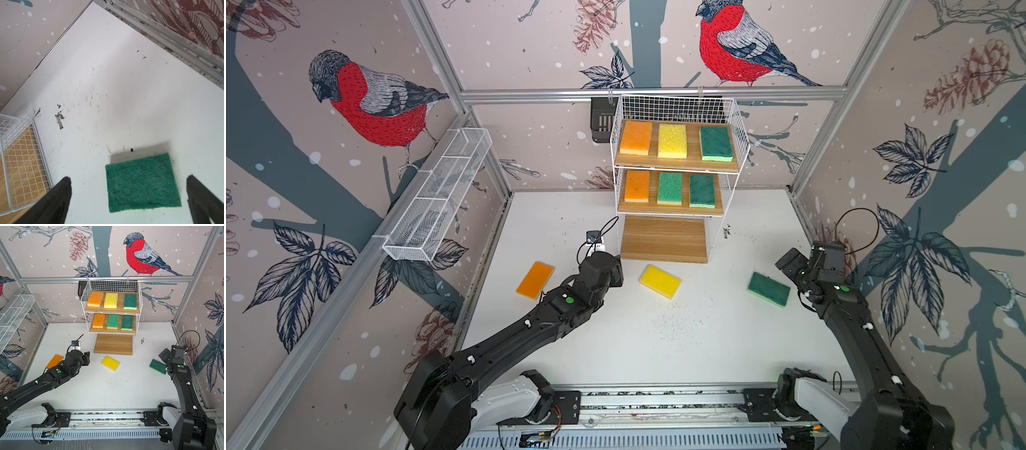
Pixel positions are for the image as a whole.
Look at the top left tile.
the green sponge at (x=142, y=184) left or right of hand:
Right
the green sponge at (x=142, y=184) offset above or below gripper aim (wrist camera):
4 inches down
